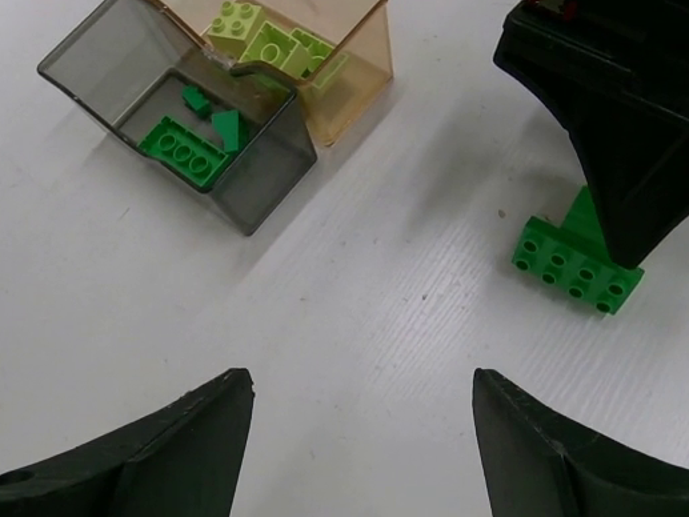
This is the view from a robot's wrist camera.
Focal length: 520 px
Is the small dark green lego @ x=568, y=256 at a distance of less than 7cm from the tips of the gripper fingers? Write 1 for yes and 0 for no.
0
